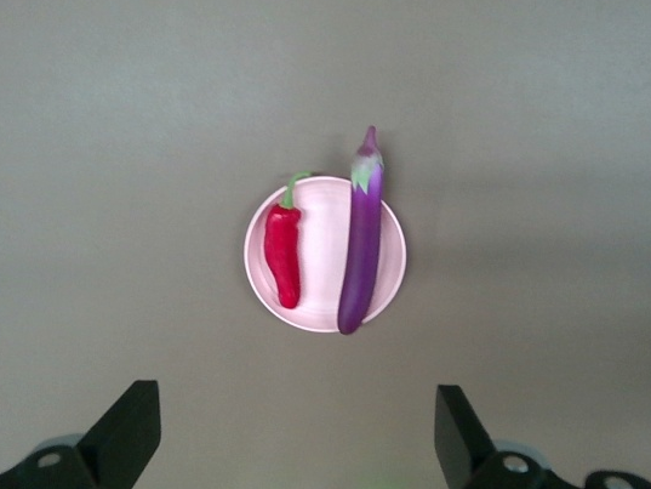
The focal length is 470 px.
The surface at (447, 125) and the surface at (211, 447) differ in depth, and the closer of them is the surface at (447, 125).
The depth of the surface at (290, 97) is 56 cm.
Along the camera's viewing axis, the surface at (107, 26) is 55 cm out.
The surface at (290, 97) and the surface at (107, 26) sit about 23 cm from each other.
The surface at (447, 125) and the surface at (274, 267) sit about 27 cm from each other.
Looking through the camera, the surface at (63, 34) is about 55 cm away.
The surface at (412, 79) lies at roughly 55 cm from the camera.
